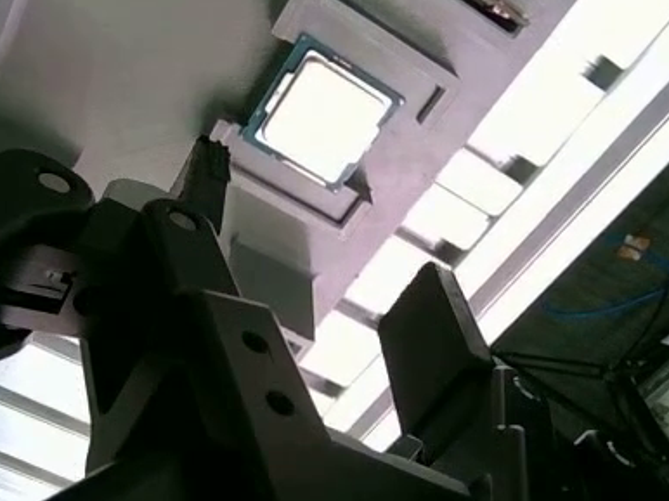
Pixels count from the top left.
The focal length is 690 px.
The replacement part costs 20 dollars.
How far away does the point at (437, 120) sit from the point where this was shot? ~23.0 cm
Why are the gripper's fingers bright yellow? They aren't yellow; the gripper's fingers are black.
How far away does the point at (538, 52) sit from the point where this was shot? ~22.9 cm
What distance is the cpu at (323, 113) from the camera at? ~21.2 cm
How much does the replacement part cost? The replacement part costs 20 dollars.
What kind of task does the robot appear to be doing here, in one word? Assembly
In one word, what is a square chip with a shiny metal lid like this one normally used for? Computing
